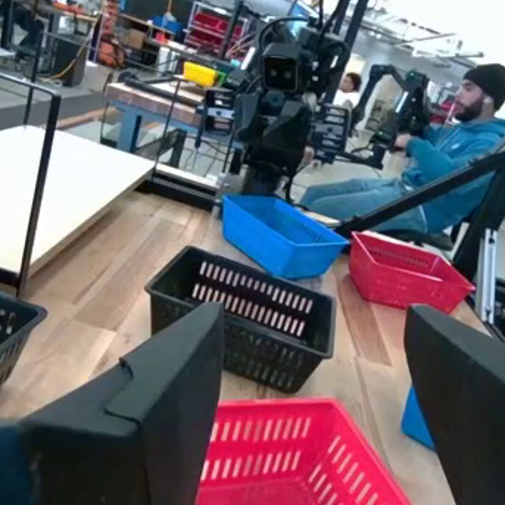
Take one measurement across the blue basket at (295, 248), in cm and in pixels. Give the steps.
Actual span ~ 16.6 cm
Edge pixels: (224, 205), (328, 268)
Apparent span = sqrt((328 - 224)**2 + (268 - 205)**2) = 122 px
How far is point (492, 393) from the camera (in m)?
0.071
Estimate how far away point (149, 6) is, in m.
3.485
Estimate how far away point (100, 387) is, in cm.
6.6
